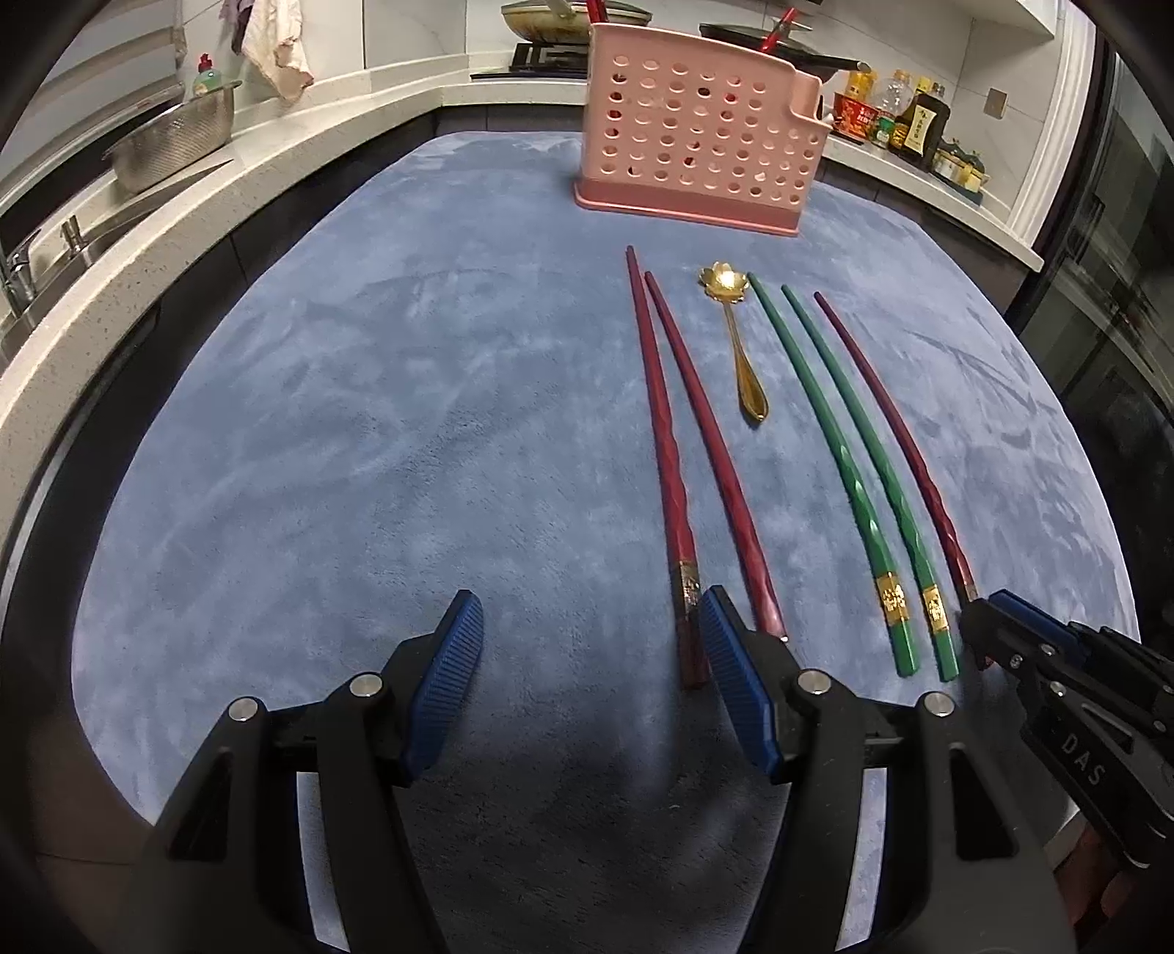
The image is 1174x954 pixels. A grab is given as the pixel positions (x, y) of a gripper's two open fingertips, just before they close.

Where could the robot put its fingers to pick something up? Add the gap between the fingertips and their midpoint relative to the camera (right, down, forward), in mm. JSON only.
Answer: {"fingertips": [[682, 274], [762, 302]], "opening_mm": 49, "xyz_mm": [77, -109, 236]}

